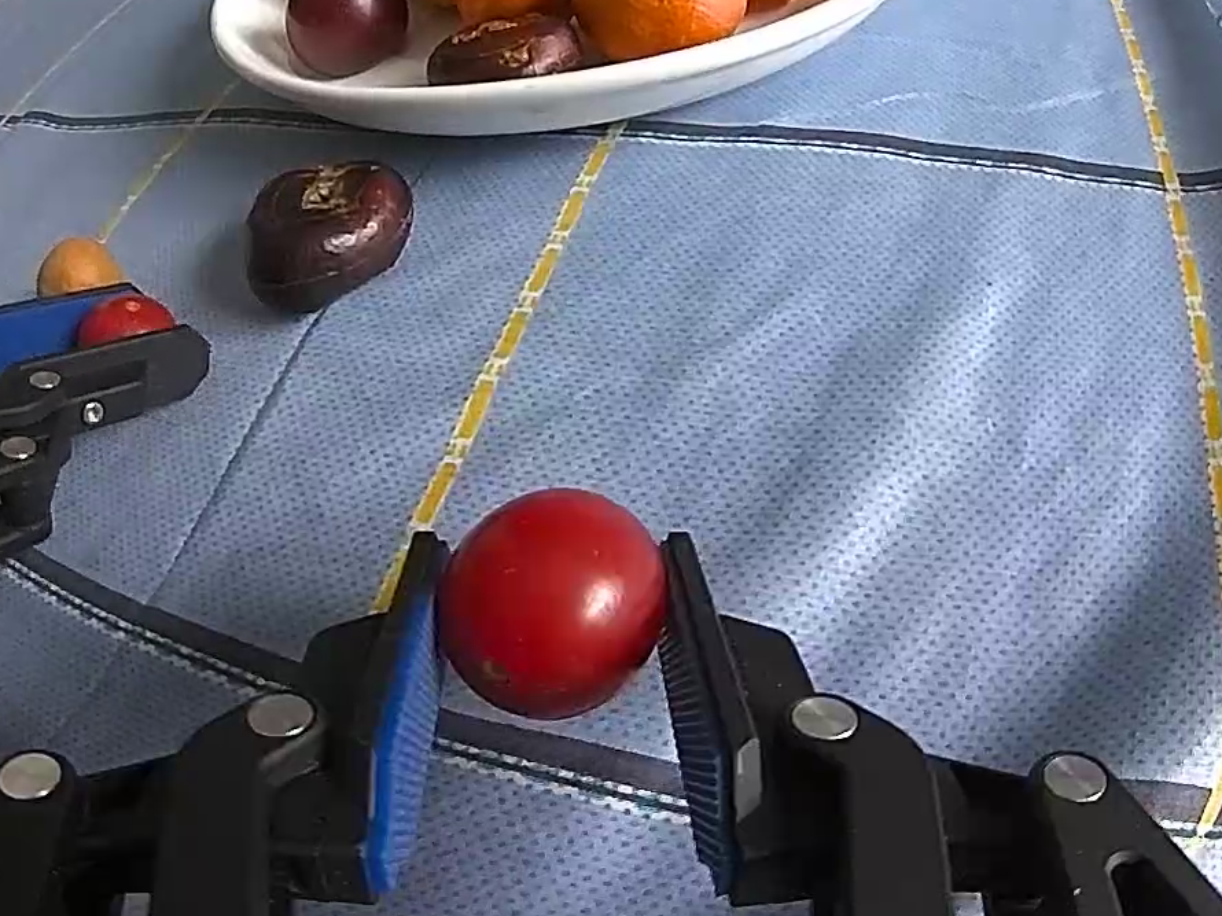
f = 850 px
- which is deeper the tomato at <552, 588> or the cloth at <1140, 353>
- the cloth
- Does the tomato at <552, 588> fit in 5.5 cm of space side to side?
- yes
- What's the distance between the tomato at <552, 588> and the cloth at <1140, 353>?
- roughly 14.2 cm
